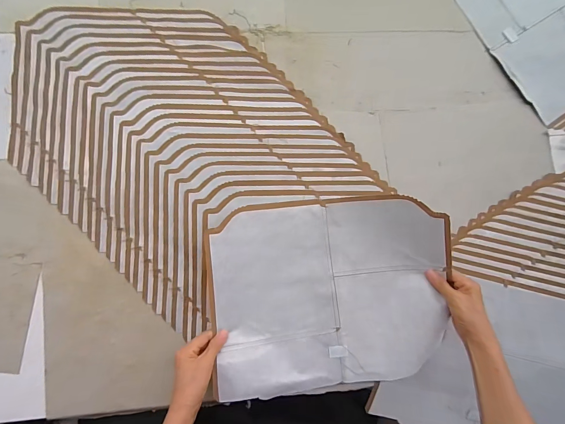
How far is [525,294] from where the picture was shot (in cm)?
61.0

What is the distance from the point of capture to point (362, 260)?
1.774 ft

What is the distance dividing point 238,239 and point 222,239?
28mm

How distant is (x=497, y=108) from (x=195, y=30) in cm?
65.7

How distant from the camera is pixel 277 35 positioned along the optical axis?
0.620 metres

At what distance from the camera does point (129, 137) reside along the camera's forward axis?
55.7 cm

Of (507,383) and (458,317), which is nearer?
(507,383)

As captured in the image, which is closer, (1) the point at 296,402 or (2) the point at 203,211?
(2) the point at 203,211

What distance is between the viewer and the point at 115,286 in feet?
1.774

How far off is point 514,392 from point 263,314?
0.365m

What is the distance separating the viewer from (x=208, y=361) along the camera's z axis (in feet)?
1.491

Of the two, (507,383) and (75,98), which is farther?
(75,98)

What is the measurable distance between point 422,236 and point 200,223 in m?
0.388

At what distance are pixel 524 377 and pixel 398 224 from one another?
50.0 cm

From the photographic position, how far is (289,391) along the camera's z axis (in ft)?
1.648

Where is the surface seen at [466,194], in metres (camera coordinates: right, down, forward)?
(0.388, -0.038, 0.633)

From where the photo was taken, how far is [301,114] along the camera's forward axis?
59.5 cm

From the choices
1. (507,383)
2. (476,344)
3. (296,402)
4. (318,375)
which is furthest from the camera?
(296,402)

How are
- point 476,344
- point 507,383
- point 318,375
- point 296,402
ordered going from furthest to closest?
point 296,402 → point 318,375 → point 476,344 → point 507,383

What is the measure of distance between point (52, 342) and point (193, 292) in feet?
0.821

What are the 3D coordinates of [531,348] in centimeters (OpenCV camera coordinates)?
(50.7, 27.9, 61.1)

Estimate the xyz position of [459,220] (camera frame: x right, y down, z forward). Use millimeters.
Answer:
(366, 19, 622)

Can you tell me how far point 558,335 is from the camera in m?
0.601
